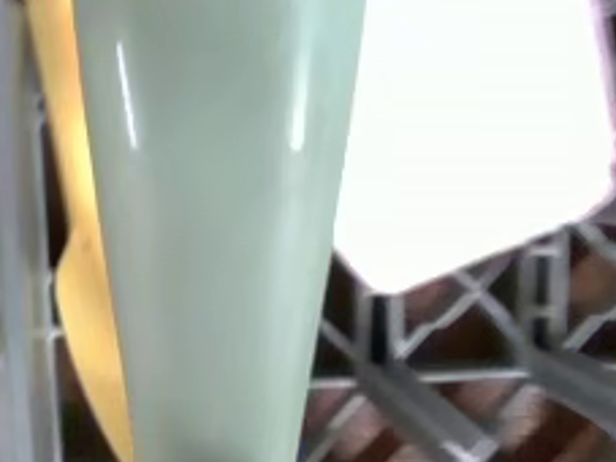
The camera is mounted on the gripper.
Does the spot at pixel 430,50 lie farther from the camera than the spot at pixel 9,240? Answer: no
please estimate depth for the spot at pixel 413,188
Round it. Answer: 7 in
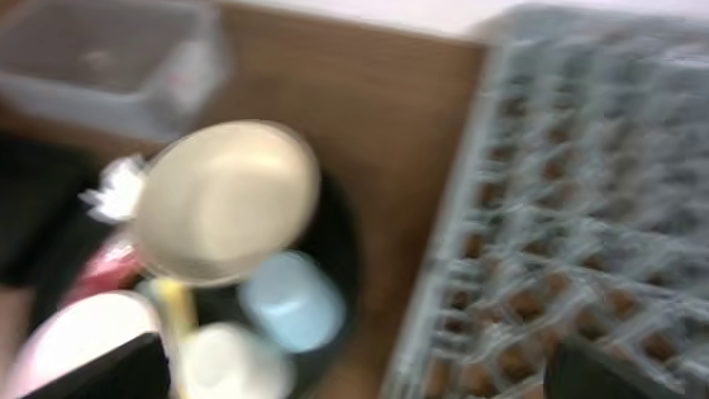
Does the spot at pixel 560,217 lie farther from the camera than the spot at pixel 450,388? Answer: yes
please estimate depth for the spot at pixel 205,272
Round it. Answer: 17 in
